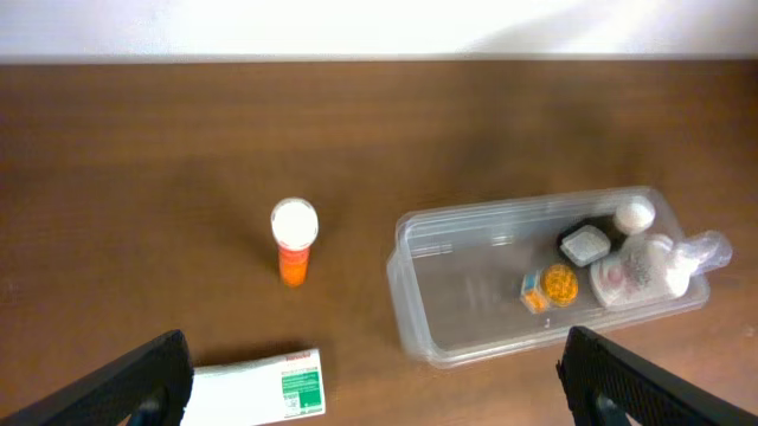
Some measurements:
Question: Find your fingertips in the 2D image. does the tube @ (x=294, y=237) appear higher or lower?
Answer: higher

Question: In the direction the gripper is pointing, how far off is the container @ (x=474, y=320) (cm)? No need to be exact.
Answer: 26

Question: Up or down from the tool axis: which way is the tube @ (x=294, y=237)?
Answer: down

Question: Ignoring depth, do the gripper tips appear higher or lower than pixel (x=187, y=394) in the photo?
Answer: higher

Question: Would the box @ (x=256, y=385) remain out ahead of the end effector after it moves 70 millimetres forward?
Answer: yes

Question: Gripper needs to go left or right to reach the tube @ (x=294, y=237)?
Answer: left

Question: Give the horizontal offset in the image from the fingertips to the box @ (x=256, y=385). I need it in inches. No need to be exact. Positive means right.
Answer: -4

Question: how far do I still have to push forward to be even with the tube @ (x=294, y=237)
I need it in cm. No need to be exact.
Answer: 18

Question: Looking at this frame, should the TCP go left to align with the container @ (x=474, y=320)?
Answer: no

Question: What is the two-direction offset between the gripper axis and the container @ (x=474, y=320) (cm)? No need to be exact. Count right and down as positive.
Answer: (11, 23)

